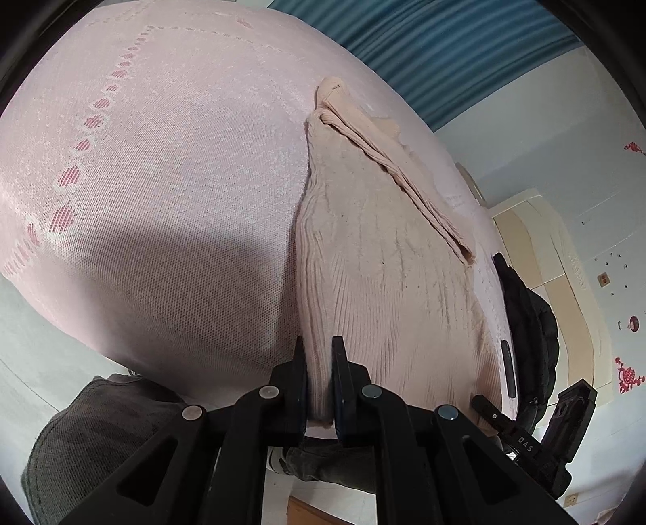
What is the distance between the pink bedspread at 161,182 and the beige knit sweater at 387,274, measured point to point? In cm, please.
about 17.7 cm

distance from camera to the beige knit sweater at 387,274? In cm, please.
about 20.0 cm

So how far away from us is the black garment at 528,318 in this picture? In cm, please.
about 59.6 cm

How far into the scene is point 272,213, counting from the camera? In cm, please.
about 15.1 cm

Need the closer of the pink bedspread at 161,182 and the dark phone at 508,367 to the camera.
the pink bedspread

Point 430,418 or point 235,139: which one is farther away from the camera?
point 235,139

